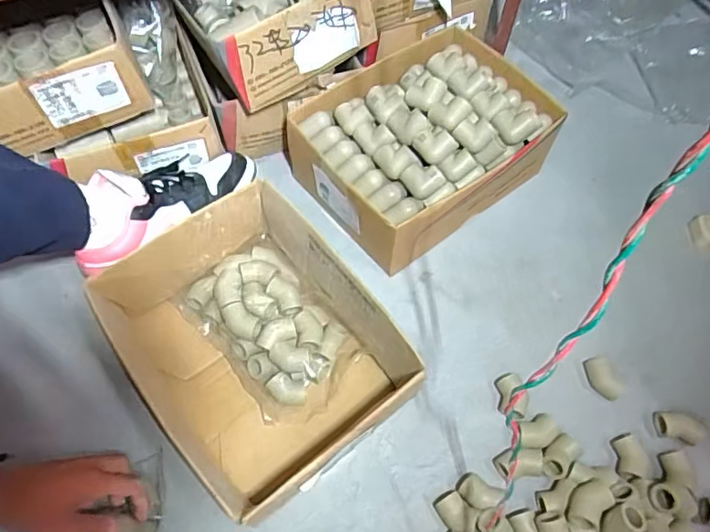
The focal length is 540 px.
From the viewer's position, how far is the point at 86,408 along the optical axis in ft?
2.077

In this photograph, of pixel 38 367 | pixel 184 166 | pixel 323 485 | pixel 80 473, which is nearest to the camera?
pixel 80 473

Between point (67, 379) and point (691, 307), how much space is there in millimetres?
787

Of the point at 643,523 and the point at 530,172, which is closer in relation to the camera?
the point at 643,523

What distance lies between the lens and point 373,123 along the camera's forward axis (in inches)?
26.17

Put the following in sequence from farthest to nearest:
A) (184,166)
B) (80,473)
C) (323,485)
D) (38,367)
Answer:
(184,166), (38,367), (323,485), (80,473)

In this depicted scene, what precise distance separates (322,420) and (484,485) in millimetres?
188

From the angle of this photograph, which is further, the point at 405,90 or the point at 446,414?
the point at 405,90

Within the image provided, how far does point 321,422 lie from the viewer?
609mm

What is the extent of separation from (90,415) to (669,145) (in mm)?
890

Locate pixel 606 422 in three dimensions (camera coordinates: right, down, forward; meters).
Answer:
(0.287, 0.179, 0.612)

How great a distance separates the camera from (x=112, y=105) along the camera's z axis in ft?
2.109

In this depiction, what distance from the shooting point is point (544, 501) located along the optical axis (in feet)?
1.826

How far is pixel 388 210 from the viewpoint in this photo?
2.060ft

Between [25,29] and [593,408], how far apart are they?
2.793ft

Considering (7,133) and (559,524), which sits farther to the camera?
(7,133)

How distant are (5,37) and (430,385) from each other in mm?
693

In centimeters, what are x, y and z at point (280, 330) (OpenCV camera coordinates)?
(-8.6, 7.4, 61.6)

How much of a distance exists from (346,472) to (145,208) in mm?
378

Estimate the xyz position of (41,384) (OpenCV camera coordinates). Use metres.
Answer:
(-0.381, 0.144, 0.652)

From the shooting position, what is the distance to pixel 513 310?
69.4cm

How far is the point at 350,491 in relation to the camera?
58.1 cm

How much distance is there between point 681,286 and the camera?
702 millimetres
